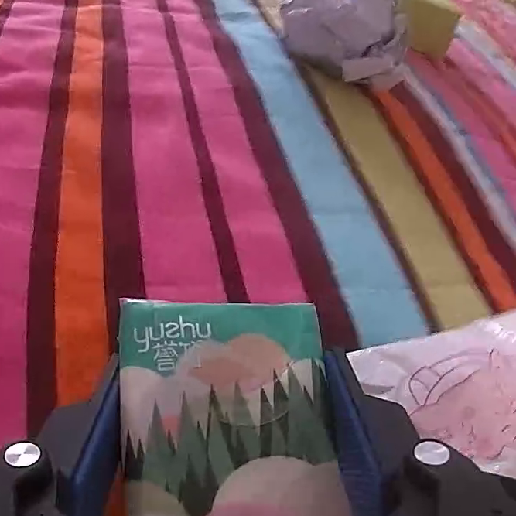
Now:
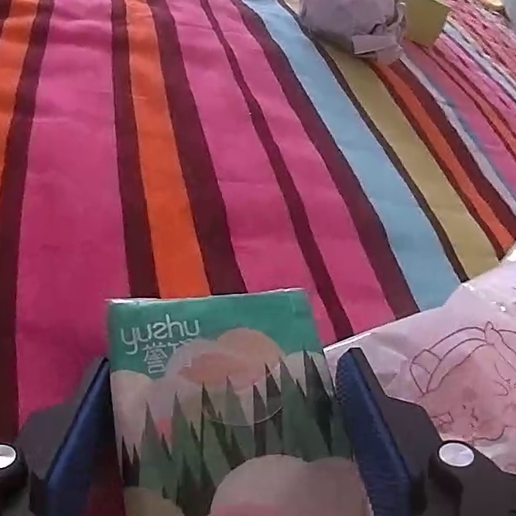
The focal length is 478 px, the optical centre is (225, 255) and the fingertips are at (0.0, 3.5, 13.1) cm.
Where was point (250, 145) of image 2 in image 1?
[193, 226]
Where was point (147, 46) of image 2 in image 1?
[90, 99]
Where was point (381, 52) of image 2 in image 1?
[375, 77]
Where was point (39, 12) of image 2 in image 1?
out of view
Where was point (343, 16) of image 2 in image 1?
[328, 38]
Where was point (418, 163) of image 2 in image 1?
[413, 218]
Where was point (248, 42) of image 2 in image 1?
[215, 79]
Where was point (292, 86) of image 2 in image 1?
[260, 132]
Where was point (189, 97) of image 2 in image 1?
[129, 165]
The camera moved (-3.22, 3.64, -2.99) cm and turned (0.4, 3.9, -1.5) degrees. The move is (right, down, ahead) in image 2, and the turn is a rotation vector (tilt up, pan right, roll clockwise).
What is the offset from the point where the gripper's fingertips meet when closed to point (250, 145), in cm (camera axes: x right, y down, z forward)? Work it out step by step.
Match in image 1: (193, 226)
Lens distortion: small
Corrected for the turn = (193, 226) rotated by (-0.4, -3.9, 1.5) degrees = (161, 228)
Shift in x = 161 − 250 = -89 px
Pixels from centre = 161 − 225 = -64 px
Depth = (focal length × move right − pixels from centre × move ahead) ÷ shift = (478 × (-3.22) − (-64) × (-2.99)) ÷ (-89) = (-1539.16 − 191.36) ÷ (-89) = -1730.52 ÷ (-89) = 19.4 cm
Right of the camera = (x − centre x) × depth ÷ focal length = (250 − 225) × 19.4 ÷ 478 = 1.0 cm
Down from the camera = (y − centre y) × depth ÷ focal length = (145 − 255) × 19.4 ÷ 478 = -4.5 cm
From the fingertips = (right, down, depth) − fingertips = (1.0, -4.5, 19.4) − (0.0, 3.5, 13.1) = (1.0, -8.0, 6.3) cm
Between the fingers? no
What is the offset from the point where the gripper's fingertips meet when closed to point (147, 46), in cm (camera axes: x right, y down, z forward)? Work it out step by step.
Match in image 1: (90, 99)
Lens distortion: noticeable, but triangulation still works here
Corrected for the turn = (90, 99) rotated by (-0.4, -3.9, 1.5) degrees = (59, 95)
Shift in x = 59 − 147 = -88 px
Pixels from centre = 59 − 225 = -166 px
Depth = (focal length × move right − pixels from centre × move ahead) ÷ shift = (478 × (-3.22) − (-166) × (-2.99)) ÷ (-88) = (-1539.16 − 496.34) ÷ (-88) = -2035.5 ÷ (-88) = 23.1 cm
Right of the camera ≈ -4.1 cm
Down from the camera ≈ -11.0 cm
From the fingertips = (right, down, depth) − fingertips = (-4.1, -11.0, 23.1) − (0.0, 3.5, 13.1) = (-4.1, -14.5, 10.0) cm
Between the fingers? no
